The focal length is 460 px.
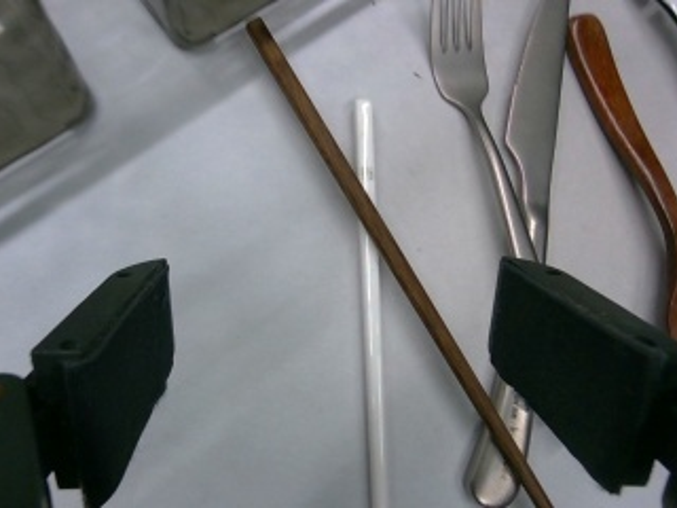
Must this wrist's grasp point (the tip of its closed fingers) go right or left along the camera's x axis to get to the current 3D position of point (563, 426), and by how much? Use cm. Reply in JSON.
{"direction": "right", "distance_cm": 4.1}

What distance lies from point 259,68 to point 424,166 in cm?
7.8

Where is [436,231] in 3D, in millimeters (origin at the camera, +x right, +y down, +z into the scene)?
(38, -9, 186)

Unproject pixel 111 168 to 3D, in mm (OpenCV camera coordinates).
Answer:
(-86, -33, 167)

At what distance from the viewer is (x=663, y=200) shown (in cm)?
19.3

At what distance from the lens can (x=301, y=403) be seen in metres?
0.163

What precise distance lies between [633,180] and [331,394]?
157 millimetres

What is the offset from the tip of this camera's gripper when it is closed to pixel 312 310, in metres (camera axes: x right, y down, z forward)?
(-0.009, 0.013, 0.057)

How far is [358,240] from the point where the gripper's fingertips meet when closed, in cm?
6.7

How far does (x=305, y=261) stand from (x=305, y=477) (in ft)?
0.251

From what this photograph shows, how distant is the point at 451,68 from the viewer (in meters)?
0.199

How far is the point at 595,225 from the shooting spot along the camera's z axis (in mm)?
198

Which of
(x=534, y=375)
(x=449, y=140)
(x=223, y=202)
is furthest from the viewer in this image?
(x=449, y=140)

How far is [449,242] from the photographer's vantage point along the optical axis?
0.609ft

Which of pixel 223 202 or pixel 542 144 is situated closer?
pixel 223 202

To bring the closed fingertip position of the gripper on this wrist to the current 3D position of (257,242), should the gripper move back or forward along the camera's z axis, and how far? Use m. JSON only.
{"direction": "forward", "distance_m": 0.058}

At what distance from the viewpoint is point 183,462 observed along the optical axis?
152mm

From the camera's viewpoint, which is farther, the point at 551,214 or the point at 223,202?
the point at 551,214

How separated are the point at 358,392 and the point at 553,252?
0.318 ft

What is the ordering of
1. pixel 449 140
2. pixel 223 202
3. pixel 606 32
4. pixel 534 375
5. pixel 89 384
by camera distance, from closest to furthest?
pixel 89 384
pixel 534 375
pixel 223 202
pixel 449 140
pixel 606 32

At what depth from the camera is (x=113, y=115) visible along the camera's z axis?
17.0 cm

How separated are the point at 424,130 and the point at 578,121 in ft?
0.228

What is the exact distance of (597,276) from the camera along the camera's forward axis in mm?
194

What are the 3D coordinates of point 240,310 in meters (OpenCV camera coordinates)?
(-0.036, 0.021, 0.166)

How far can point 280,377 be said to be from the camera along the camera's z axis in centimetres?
16.4

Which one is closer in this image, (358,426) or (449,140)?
(358,426)

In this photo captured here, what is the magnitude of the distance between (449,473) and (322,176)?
0.391 feet
